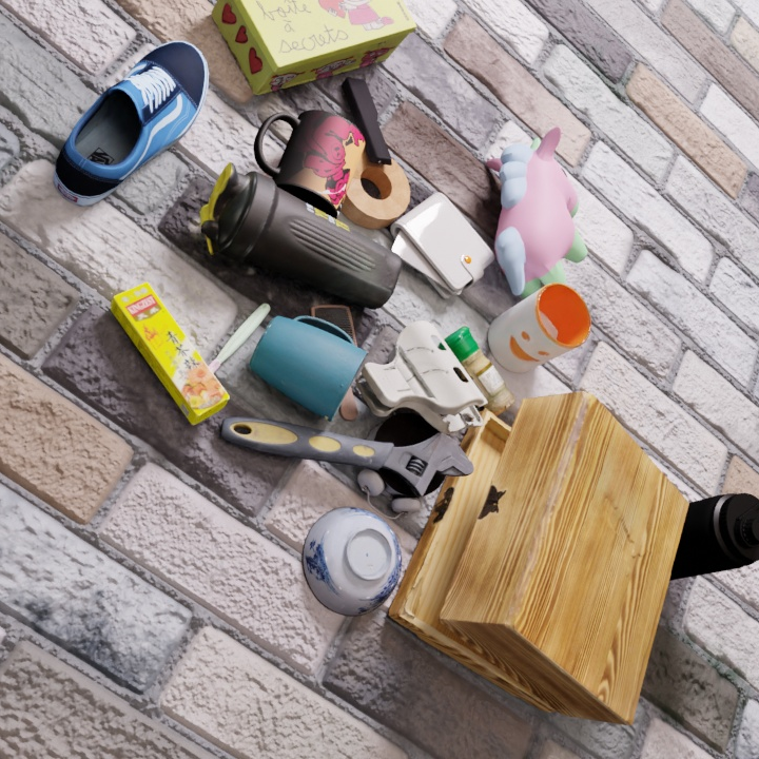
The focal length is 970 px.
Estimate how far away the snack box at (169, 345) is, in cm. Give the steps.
Edges: (125, 290), (214, 414)
Physical size ≈ 15.1 cm
Size in pixels = √((214 - 125)² + (414 - 290)²) = 153 px
Depth = focal length · physical size / size in pixels = 970 · 15.1 / 153 = 95.7 cm
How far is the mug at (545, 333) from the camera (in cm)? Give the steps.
Edges: (489, 353), (586, 304)
Physical size ≈ 13.3 cm
Size in pixels = √((586 - 489)² + (353 - 304)²) = 109 px
Depth = focal length · physical size / size in pixels = 970 · 13.3 / 109 = 118.4 cm
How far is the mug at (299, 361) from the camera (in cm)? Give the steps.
Edges: (259, 340), (350, 388)
Physical size ≈ 11.0 cm
Size in pixels = √((350 - 259)² + (388 - 340)²) = 103 px
Depth = focal length · physical size / size in pixels = 970 · 11.0 / 103 = 103.6 cm
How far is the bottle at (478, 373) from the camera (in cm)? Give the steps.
Edges: (454, 331), (506, 410)
Physical size ≈ 11.3 cm
Size in pixels = √((506 - 454)² + (410 - 331)²) = 95 px
Depth = focal length · physical size / size in pixels = 970 · 11.3 / 95 = 115.4 cm
